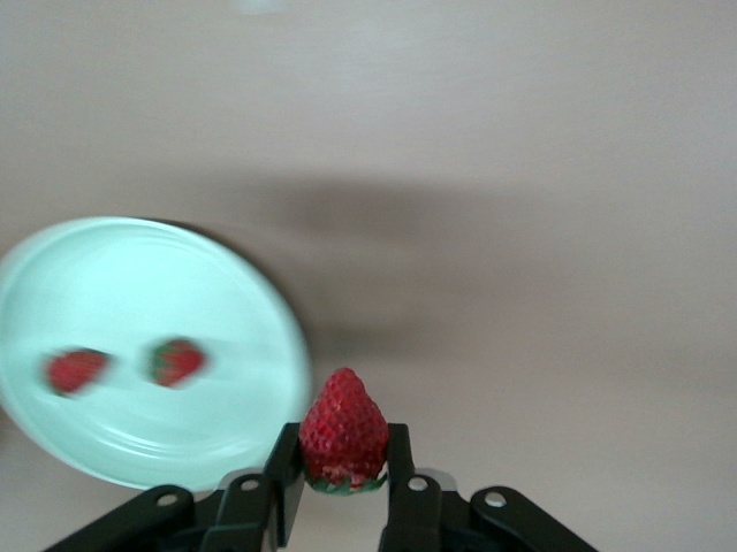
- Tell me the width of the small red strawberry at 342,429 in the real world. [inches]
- approximately 1.2 in
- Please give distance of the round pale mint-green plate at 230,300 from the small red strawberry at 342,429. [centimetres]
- approximately 17.1 cm
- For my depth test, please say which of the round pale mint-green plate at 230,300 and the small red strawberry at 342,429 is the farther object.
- the round pale mint-green plate
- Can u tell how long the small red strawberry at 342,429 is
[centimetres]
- approximately 4.2 cm
